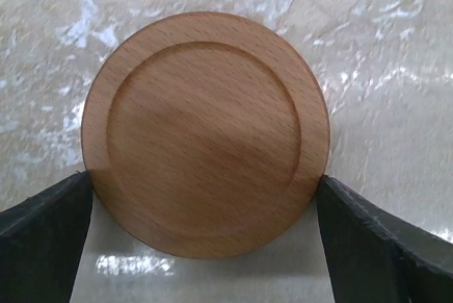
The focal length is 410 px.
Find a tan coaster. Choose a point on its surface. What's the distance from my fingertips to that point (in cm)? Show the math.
Where the fingertips would meet: pixel (204, 183), depth ≈ 14.8 cm
Tan coaster: pixel (205, 122), depth ≈ 14.4 cm
Ahead = object depth − fingertip depth = 14.4 − 14.8 = -0.4 cm
Right of the fingertips ≈ 0.0 cm
Down from the fingertips ≈ -2.2 cm
Distance = √(ahead² + right² + down²) = √((-0.4)² + 0.0² + (-2.2)²) = 2.2 cm
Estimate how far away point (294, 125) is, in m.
0.14
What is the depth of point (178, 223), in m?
0.15
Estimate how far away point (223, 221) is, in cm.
14.7
